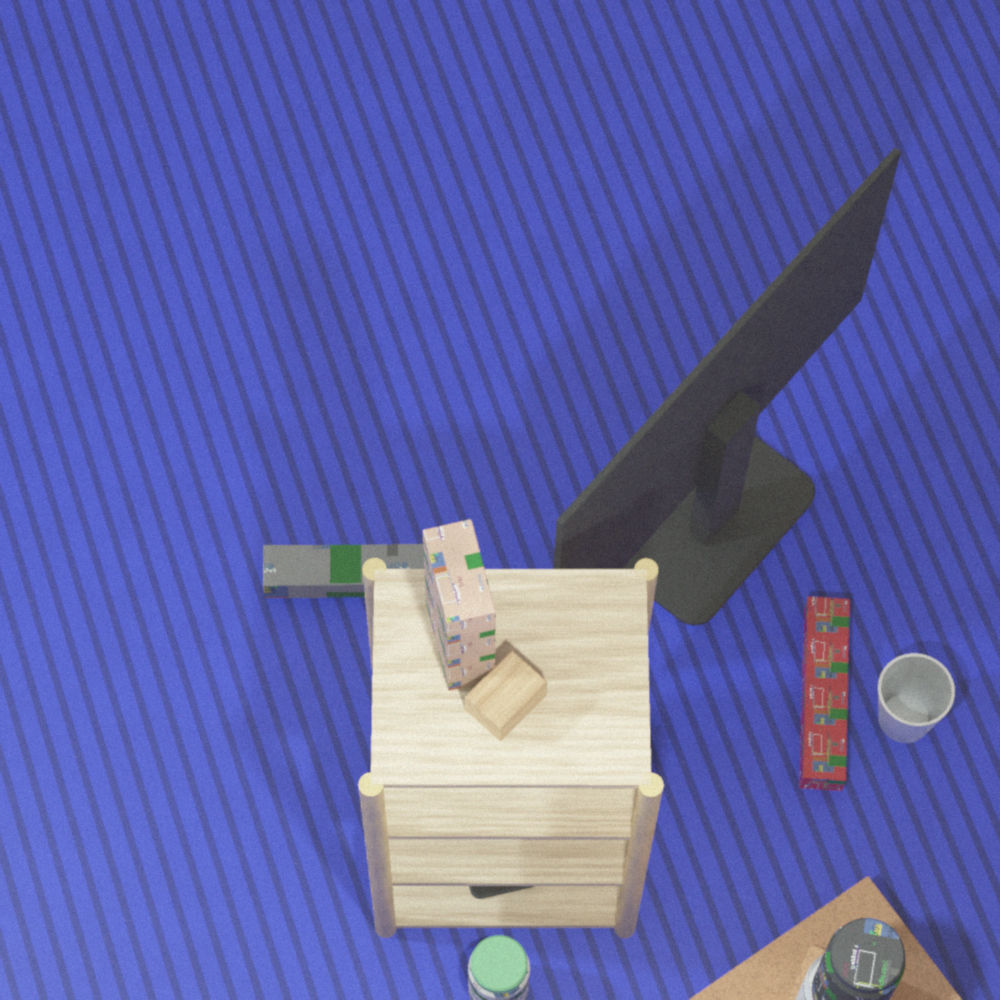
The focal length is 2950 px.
What's the range from the camera to the block located at (506, 695)?
A. 5.4 m
B. 2.6 m
B
What's the range from the camera to the spot at (414, 873)?
A. 2.9 m
B. 1.7 m
A
What's the range from the camera to the box located at (329, 568)?
A. 3.1 m
B. 2.0 m
A
What's the range from the camera to the spot at (222, 660)?
A. 6.5 m
B. 1.5 m
C. 3.1 m
C
